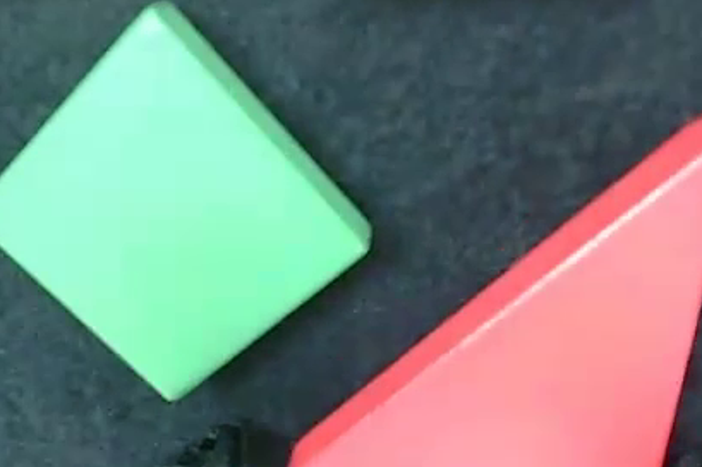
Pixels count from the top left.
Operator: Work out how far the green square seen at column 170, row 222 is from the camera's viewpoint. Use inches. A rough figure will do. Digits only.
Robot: 4
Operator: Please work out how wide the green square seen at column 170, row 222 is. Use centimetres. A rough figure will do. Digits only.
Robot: 4
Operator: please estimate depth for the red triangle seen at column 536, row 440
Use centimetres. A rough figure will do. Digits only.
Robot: 11
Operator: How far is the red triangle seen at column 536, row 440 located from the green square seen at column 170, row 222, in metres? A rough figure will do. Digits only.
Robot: 0.06
